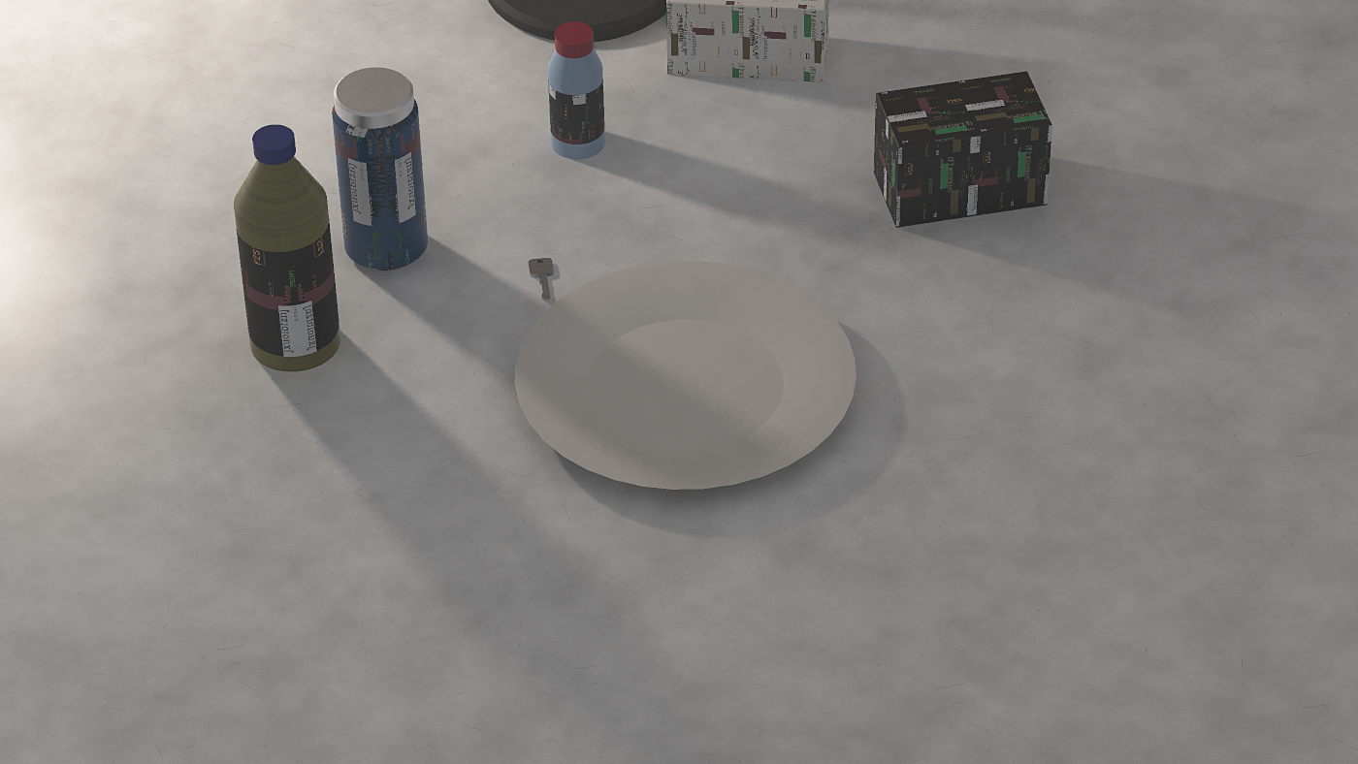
- How far away does the box at pixel (748, 39) sit from the point where this was shot?
[A] 4.4 m [B] 2.1 m [C] 3.1 m
- [C] 3.1 m
- Distance of the jar at pixel (379, 169) from the lens?
[A] 5.8 m [B] 2.8 m
- [B] 2.8 m
- distance camera pixel (1244, 413)
[A] 4.5 m [B] 7.4 m [C] 2.8 m [D] 1.7 m
- [C] 2.8 m
- What depth does the camera see the bottle at pixel (576, 93) at?
[A] 3.0 m [B] 1.4 m
- [A] 3.0 m
- distance camera pixel (894, 38)
[A] 4.8 m [B] 3.1 m [C] 2.0 m [D] 7.3 m
- [B] 3.1 m
